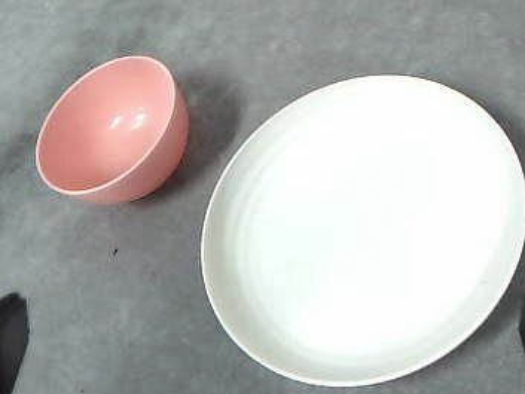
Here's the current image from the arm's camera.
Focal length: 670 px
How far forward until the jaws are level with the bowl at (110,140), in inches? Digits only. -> 16.0
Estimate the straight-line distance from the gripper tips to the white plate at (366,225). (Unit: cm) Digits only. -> 29.7
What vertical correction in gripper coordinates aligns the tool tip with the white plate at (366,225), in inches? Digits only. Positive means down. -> 4.7
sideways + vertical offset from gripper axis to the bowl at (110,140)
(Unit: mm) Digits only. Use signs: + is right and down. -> [-132, 116]
